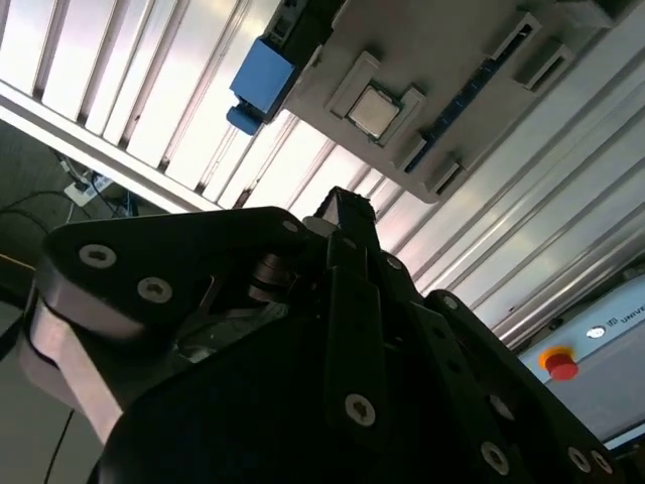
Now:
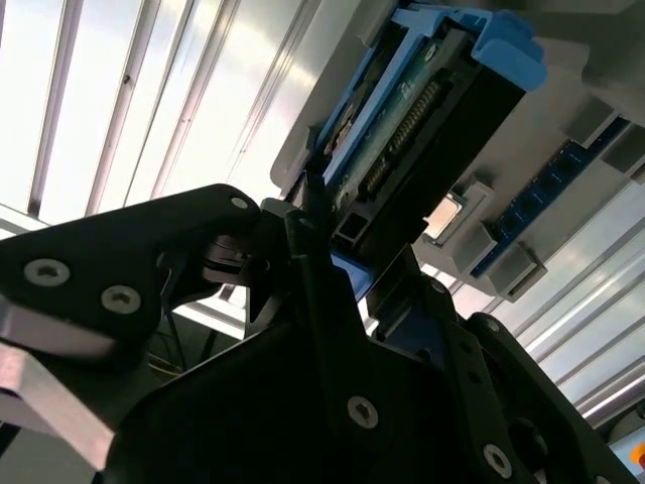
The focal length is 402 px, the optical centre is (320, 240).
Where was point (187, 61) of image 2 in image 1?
out of view
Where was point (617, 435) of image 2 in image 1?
[531, 345]
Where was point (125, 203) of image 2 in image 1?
[119, 93]
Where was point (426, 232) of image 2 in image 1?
[370, 133]
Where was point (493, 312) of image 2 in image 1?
[429, 221]
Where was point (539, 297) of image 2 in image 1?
[468, 210]
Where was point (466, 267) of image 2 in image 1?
[400, 164]
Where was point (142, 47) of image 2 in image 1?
out of view
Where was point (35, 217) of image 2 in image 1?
[39, 101]
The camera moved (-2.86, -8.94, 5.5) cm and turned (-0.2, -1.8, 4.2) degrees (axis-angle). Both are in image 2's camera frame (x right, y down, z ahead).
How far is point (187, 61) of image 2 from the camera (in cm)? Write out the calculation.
Match in image 1: out of view, so can't triangulate
Depth by eye ≈ 24.4 cm
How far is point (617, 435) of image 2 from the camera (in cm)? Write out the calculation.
Match in image 1: (531, 345)
Lens distortion: small
Without the rotation = (531, 345) rotated by (0.2, 1.8, -4.2) degrees = (554, 329)
Parallax in y = 329 − 435 = -106 px
Pixels from centre = 329 − 240 = 89 px
Depth = (focal length × move down − pixels from centre × move ahead) ÷ parallax = (402 × (-8.94) − 89 × 5.5) ÷ (-106) = (-3593.88 − 489.5) ÷ (-106) = -4083.38 ÷ (-106) = 38.5 cm
